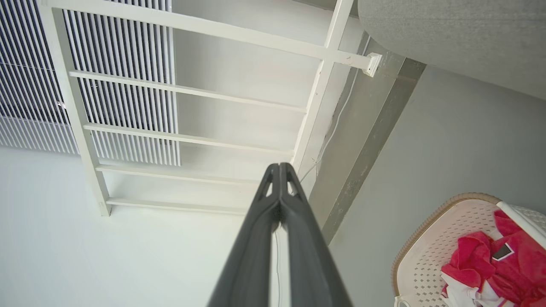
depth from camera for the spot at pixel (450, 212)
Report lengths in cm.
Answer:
33.9 cm
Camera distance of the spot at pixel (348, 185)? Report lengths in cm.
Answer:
80.1 cm
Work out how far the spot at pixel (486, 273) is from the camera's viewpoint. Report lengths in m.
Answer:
0.340 m
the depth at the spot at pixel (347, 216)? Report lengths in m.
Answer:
0.875 m
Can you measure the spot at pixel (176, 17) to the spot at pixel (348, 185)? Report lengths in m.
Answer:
0.798 m
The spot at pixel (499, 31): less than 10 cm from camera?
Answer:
No
